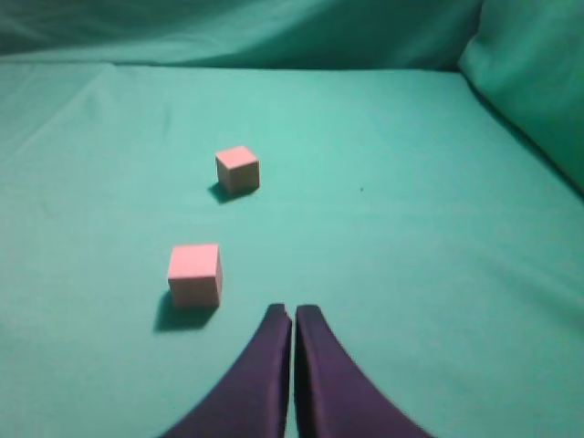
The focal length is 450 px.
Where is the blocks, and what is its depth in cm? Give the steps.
Pixel: (193, 272)
Endpoints: (195, 245), (195, 307)
Size in pixels = 307 - 245 = 62 px
True size ≈ 4.0 cm
Distance from the camera = focal length · true size / size in pixels = 450 · 4.0 / 62 = 29.0 cm
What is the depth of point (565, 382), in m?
0.245
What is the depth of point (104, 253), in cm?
34.0
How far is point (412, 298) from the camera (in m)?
0.296
